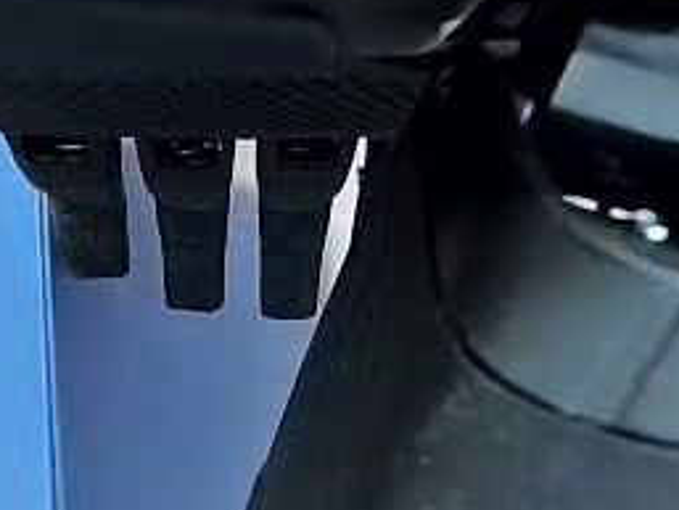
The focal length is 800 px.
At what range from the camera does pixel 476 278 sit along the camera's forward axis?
0.215 feet

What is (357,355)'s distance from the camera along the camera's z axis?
0.255ft

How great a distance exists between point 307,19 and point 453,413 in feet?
0.111

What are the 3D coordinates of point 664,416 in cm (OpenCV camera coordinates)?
(2.5, 1.3, 6.4)

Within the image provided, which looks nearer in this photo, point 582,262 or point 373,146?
point 582,262

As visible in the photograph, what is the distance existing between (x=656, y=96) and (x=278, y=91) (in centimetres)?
3.4

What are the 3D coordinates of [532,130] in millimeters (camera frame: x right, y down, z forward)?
(15, -10, 66)

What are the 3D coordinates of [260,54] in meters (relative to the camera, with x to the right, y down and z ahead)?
(-0.007, -0.016, 0.066)

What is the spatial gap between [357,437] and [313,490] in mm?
10

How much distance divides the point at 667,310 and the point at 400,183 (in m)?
0.027

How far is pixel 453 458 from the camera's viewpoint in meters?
0.069

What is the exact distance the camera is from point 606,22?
0.064m

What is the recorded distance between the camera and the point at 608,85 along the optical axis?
0.214 feet

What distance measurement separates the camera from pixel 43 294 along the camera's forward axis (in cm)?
18.3

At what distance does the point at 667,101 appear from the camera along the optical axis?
0.217 feet

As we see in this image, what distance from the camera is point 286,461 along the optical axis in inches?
3.48

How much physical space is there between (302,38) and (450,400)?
0.104 ft

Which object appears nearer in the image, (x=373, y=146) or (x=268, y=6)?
(x=268, y=6)

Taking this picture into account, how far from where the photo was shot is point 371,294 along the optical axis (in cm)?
7.7

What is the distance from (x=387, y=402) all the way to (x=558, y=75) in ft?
0.102

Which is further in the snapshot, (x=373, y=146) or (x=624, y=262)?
(x=373, y=146)
